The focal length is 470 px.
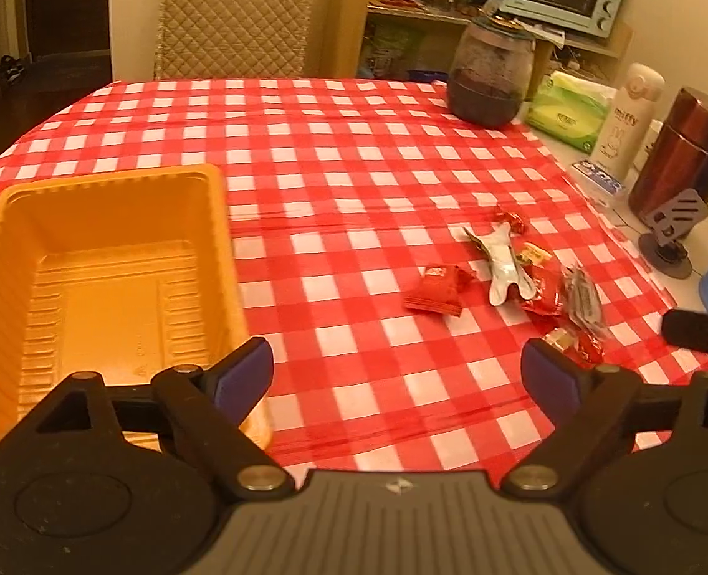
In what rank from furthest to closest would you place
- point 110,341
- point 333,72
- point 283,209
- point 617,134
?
point 333,72 > point 617,134 > point 283,209 > point 110,341

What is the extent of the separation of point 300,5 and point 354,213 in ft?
3.08

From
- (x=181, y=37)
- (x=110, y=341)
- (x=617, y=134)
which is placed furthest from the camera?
(x=181, y=37)

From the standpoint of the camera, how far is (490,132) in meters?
0.67

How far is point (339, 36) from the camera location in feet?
3.96

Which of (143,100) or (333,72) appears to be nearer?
(143,100)

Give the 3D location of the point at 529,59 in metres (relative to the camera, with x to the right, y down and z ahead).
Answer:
(0.263, -0.342, 0.605)

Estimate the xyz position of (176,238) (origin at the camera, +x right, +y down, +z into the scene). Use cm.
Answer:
(-16.5, -4.2, 40.7)

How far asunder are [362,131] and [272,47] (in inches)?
29.67

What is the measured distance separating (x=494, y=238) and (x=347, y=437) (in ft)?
0.86

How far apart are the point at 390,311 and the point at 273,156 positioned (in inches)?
10.12

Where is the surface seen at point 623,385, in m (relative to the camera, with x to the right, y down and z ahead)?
(0.057, 0.023, 0.086)

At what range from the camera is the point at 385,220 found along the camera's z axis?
475 mm

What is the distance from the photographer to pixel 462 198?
1.719ft

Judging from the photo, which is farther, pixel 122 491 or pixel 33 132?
pixel 33 132

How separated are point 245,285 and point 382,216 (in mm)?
169

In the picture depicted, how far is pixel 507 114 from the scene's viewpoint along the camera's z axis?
0.66 m

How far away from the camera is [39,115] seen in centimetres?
191.2

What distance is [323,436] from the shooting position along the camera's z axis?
30.7 centimetres

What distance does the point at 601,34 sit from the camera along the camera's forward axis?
119.8 cm

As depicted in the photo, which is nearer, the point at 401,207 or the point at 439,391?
the point at 439,391

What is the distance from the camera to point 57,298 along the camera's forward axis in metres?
0.34

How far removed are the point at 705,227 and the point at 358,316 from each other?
1.967 feet
